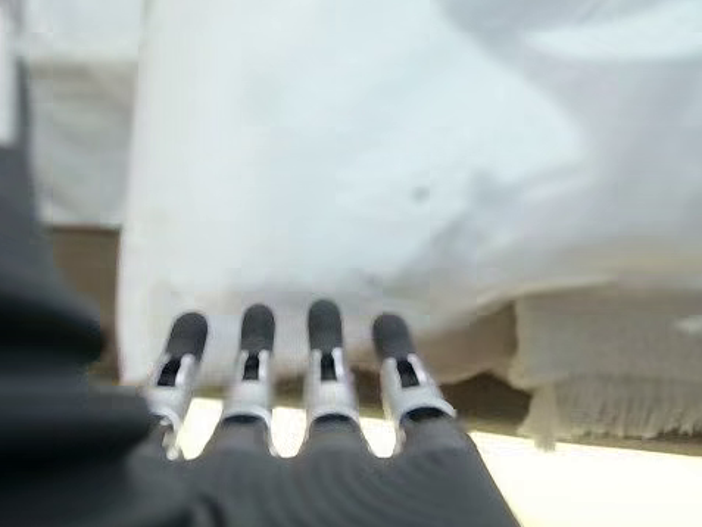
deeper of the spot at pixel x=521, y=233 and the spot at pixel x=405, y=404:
The spot at pixel x=521, y=233
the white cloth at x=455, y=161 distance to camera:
262 mm
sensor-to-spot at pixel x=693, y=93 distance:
258 mm
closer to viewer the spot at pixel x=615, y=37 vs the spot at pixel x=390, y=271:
The spot at pixel x=390, y=271
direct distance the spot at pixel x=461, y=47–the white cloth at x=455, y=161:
69 mm
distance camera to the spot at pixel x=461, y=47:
279 mm
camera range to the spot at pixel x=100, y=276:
449 mm
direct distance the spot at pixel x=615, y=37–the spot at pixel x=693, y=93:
47 mm
